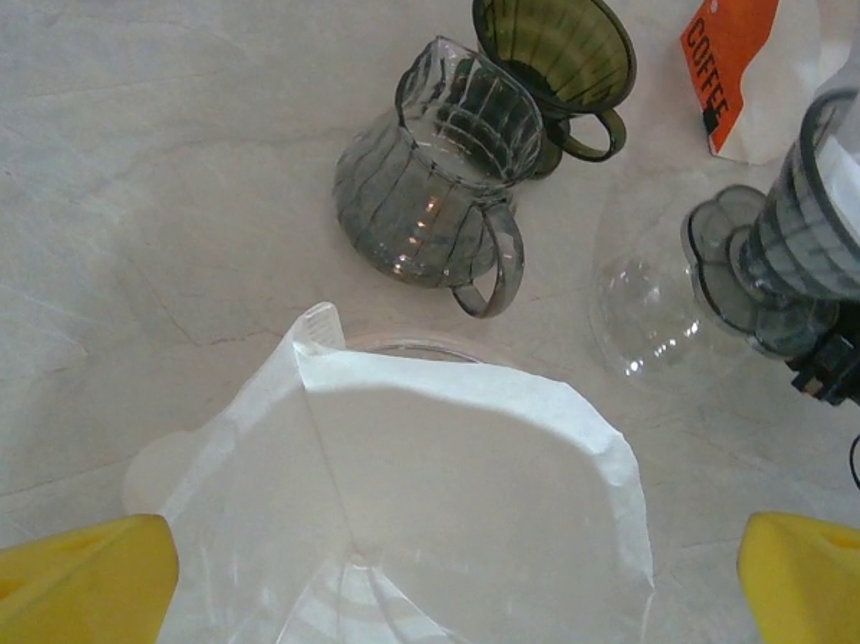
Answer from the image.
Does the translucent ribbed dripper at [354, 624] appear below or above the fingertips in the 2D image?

below

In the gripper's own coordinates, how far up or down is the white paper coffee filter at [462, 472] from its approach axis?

down by 3 cm

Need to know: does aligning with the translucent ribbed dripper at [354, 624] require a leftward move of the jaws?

yep

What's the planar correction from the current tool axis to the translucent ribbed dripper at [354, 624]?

left by 3 cm, down by 7 cm

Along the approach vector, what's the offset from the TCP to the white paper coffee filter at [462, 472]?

5 cm

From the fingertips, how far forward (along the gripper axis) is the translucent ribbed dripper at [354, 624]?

4 cm

